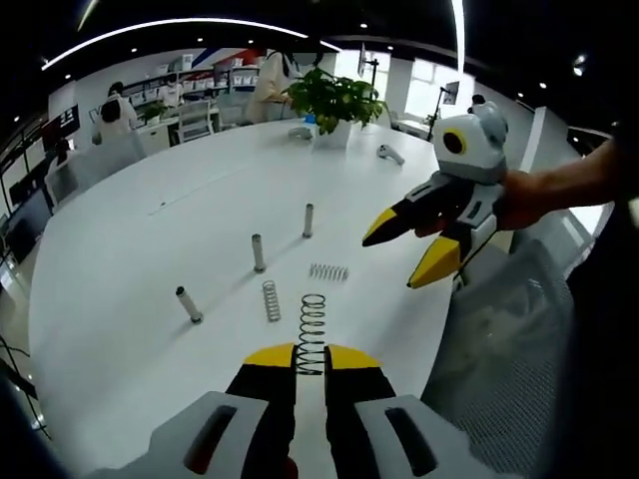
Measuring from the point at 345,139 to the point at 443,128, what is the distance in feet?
2.27

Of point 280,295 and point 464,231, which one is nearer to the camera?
point 464,231

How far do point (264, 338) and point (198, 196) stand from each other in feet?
1.22

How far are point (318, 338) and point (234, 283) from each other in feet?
0.42

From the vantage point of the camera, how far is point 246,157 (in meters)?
0.63

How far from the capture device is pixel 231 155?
64.7 cm

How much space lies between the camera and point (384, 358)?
20.2cm

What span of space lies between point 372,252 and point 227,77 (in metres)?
4.44

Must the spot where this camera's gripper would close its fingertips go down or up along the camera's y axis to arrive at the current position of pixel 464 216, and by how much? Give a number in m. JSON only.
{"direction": "up", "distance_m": 0.086}

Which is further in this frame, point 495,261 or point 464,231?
point 495,261

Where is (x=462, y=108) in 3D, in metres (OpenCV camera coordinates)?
(3.190, -3.010, 2.917)

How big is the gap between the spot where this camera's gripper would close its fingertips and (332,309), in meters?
0.14

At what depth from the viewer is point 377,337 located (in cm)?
22.2

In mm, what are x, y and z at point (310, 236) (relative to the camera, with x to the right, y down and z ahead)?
(-7, -20, 347)

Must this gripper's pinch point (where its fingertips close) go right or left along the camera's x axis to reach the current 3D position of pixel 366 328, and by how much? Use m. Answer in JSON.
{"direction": "right", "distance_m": 0.059}

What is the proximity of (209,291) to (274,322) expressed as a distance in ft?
0.32

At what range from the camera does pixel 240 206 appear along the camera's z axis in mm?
399

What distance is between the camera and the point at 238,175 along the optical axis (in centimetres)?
51.6

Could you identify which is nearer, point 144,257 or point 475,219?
point 475,219

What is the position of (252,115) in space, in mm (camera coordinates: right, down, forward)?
(-448, -960, 1257)

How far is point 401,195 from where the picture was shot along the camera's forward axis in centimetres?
51.1

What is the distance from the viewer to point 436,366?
0.20 metres

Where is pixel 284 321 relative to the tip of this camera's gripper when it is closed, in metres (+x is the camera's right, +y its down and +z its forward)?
(-0.038, 0.026, 0.115)

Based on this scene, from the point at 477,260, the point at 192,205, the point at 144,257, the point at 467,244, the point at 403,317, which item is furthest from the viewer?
the point at 477,260

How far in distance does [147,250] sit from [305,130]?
81.7cm

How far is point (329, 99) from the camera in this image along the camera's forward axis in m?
0.61

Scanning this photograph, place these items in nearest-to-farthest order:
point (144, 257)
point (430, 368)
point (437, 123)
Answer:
point (437, 123) < point (430, 368) < point (144, 257)
